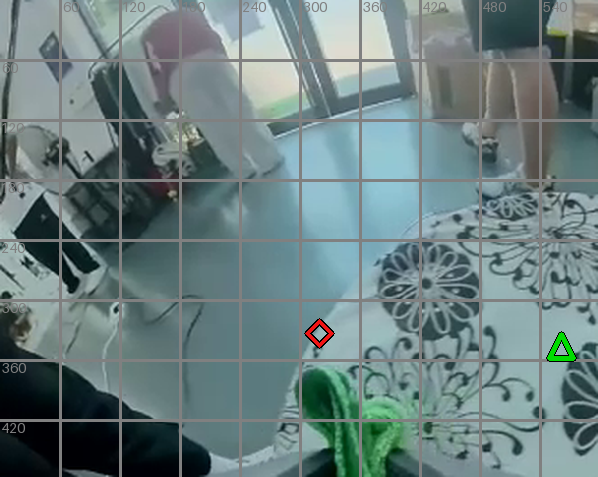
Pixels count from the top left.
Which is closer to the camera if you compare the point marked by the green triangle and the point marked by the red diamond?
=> The point marked by the green triangle
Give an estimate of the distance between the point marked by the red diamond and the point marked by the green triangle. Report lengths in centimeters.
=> ~16.3 cm
